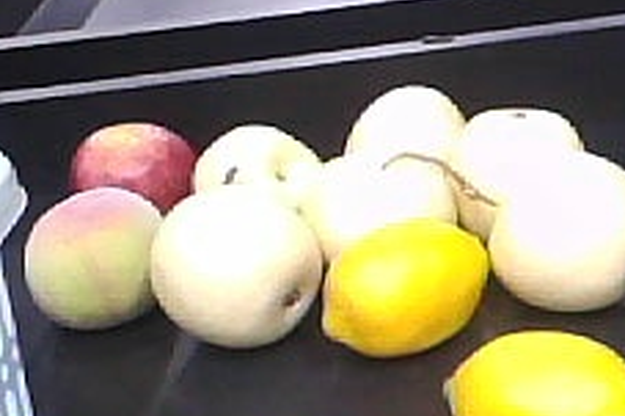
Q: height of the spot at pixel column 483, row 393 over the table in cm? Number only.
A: 4.7
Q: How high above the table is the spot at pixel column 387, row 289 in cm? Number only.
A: 4.2
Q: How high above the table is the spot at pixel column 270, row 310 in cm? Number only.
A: 2.5
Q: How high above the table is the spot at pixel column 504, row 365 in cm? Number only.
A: 5.5
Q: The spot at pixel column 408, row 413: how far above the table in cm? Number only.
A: 0.0
